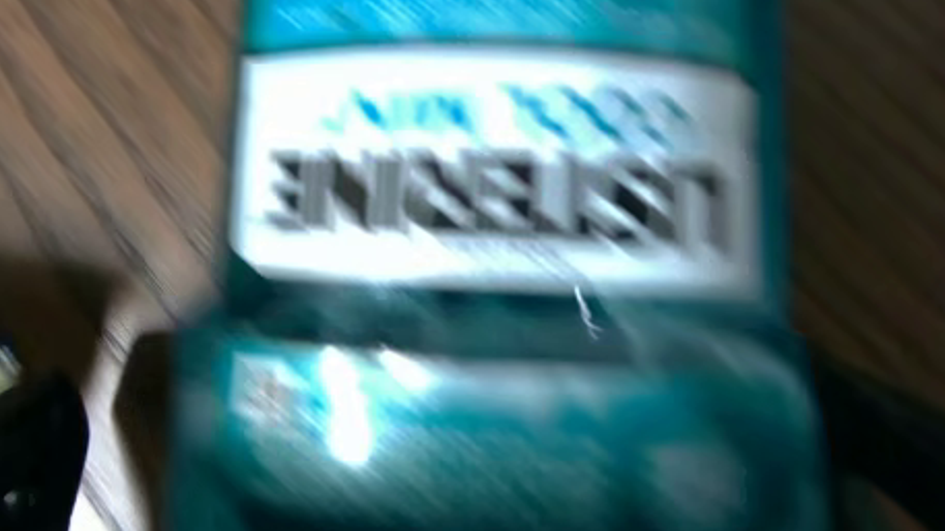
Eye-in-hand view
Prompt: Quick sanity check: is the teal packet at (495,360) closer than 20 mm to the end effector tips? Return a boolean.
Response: False

